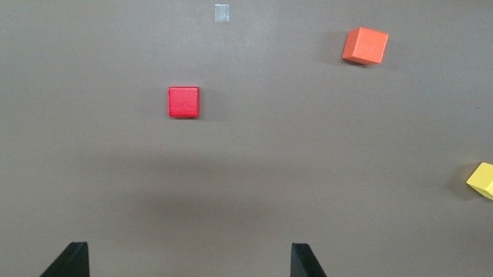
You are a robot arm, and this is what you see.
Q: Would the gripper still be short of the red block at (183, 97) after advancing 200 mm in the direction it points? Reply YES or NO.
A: YES
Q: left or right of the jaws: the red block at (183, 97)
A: left
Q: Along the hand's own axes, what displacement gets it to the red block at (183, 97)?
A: left: 37 mm, up: 66 mm, forward: 405 mm
